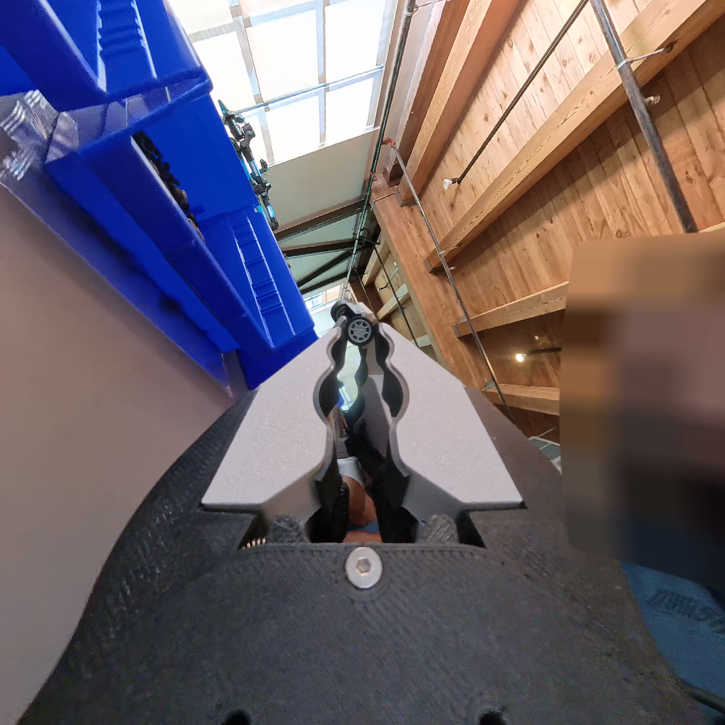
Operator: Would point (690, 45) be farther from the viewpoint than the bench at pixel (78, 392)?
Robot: Yes.
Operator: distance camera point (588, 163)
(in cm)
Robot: It's about 244.0 cm away.
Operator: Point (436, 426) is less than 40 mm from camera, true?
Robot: No.
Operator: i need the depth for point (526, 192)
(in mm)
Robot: It's roughly 3093 mm from the lens.
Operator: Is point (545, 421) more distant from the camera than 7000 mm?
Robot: No.
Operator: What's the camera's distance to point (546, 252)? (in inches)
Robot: About 124.6 in.
